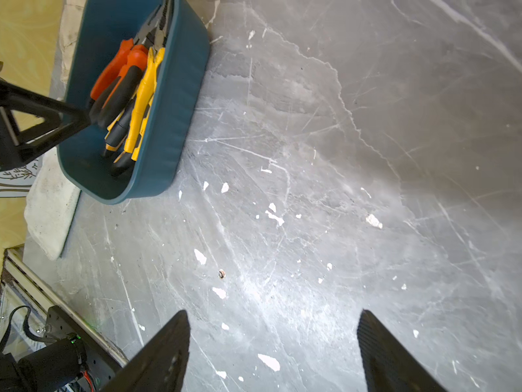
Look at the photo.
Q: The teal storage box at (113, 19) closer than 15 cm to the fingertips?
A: Nope.
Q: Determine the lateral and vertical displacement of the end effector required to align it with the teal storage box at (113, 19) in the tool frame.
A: Left: 20.1 cm and up: 15.1 cm.
